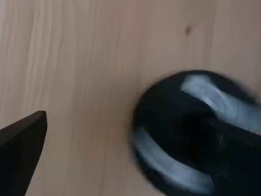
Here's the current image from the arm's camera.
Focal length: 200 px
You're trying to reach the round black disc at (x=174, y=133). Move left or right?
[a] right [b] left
a
